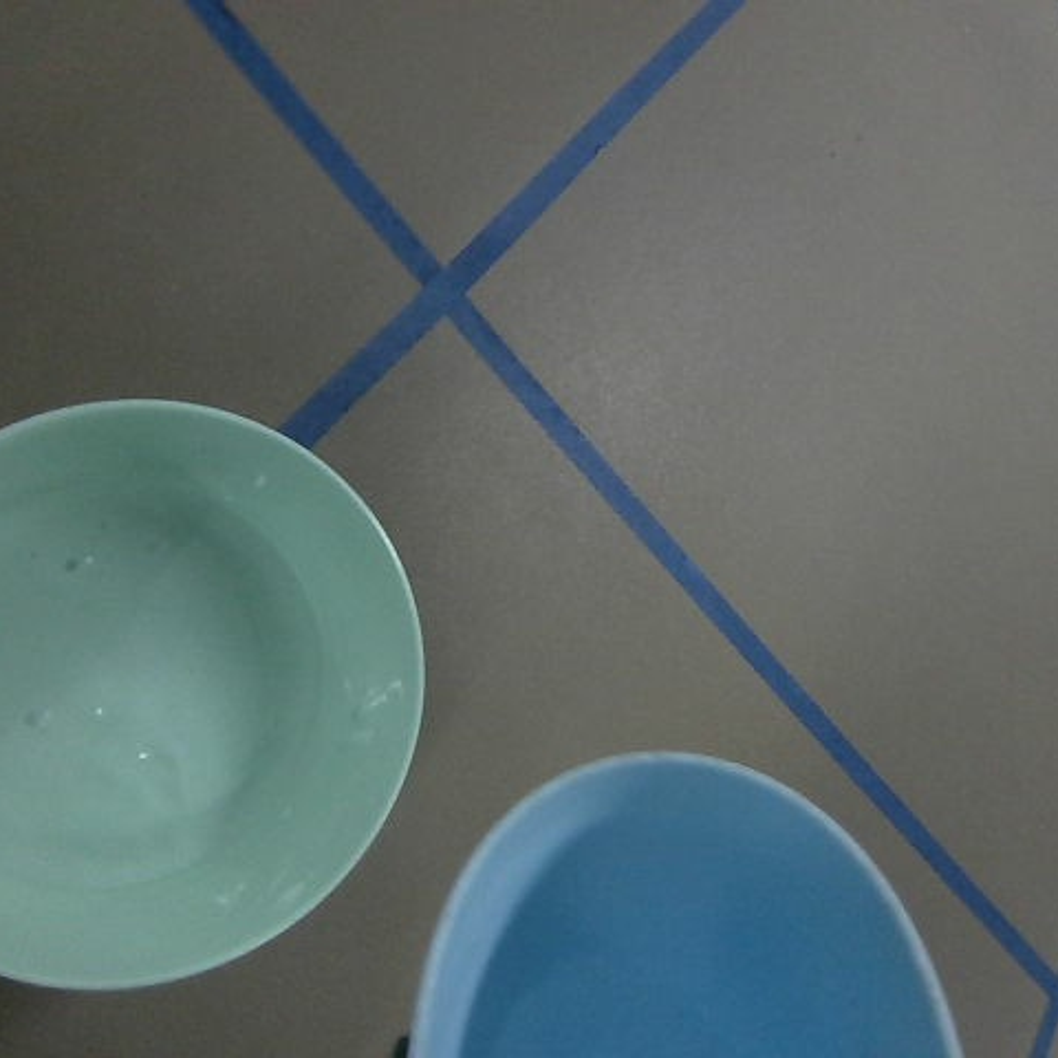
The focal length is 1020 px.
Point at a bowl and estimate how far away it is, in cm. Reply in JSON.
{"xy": [148, 633], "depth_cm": 25.1}
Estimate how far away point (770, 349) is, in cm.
38.7
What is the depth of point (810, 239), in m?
0.405
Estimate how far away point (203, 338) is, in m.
0.270
